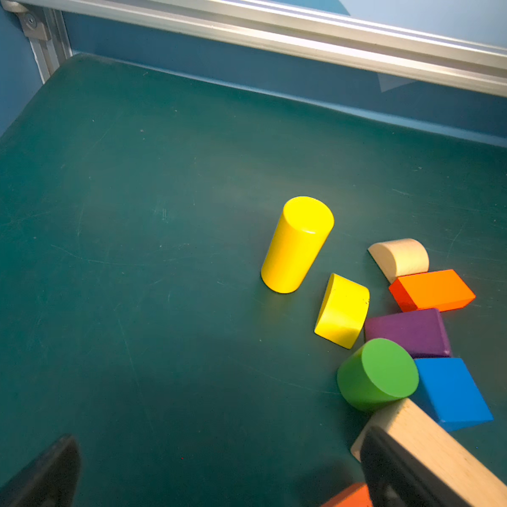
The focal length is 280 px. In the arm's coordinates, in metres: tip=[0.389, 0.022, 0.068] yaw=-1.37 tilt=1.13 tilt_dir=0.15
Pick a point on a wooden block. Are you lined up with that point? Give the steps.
Wooden block: pixel (434, 453)
Where the gripper would land if lowered straight down: (204, 461)
Gap right in the image ~ 0.100 m
Gap up in the image ~ 0.001 m
Image right, in the arm's axes = (cos(yaw), sin(yaw)) = (cos(-1.37), sin(-1.37)) = (0.199, -0.980)
Image up, in the arm's axes = (-sin(yaw), cos(yaw)) = (0.980, 0.199)
Move = gap right * image right + gap up * image up = 0.100 * (0.199, -0.980) + 0.001 * (0.980, 0.199) = (0.021, -0.098) m
Goal = tip + move = (0.389, 0.022) + (0.021, -0.098) = (0.410, -0.076) m
Distance to move = sqrt(0.021**2 + (-0.098)**2) = 0.100 m
Lined up (within 0.02 m)? 0.100 >= 0.02, so no
